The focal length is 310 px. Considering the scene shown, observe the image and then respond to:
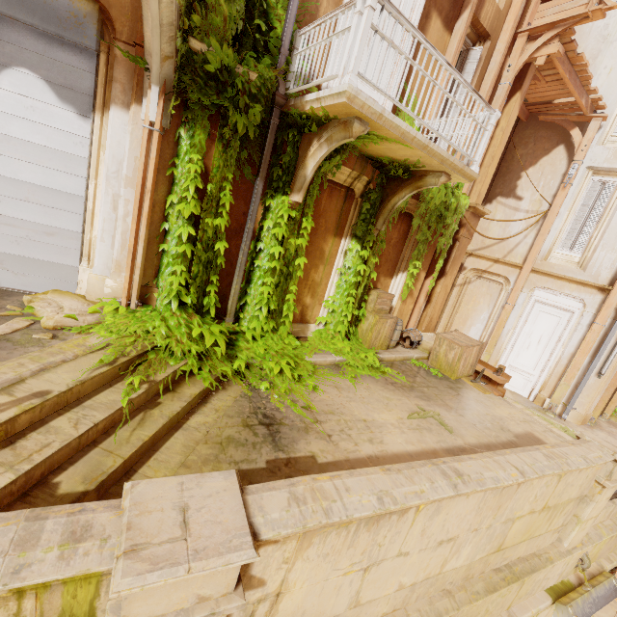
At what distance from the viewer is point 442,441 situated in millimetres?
5203

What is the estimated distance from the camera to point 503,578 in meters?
3.51

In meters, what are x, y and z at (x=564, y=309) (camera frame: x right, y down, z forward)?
(8.91, 0.05, 10.74)

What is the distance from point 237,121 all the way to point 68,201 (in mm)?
2838

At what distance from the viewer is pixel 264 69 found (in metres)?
4.65

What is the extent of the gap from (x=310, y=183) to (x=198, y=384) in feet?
13.6

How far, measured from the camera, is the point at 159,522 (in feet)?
5.07

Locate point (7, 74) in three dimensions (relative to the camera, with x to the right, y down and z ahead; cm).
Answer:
(-397, -308, 407)

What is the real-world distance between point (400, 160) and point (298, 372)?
4.54 metres

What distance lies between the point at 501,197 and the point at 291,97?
10.0 meters

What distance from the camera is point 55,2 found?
12.8 feet

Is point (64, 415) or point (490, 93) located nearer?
point (64, 415)

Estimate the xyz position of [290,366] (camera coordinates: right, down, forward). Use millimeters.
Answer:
(-332, 1086, 5746)

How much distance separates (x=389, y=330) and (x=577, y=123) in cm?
991

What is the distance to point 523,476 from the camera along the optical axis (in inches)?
113

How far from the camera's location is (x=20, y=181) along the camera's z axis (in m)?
4.46

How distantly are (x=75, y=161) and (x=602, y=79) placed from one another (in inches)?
590

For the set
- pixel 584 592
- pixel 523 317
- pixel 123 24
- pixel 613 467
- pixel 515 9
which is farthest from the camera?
pixel 523 317

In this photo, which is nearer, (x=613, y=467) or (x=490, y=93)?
(x=613, y=467)

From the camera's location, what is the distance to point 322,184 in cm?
648

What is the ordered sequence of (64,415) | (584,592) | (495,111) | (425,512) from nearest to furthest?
(425,512)
(64,415)
(584,592)
(495,111)

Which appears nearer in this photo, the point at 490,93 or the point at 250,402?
the point at 250,402

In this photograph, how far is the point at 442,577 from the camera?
10.0 feet
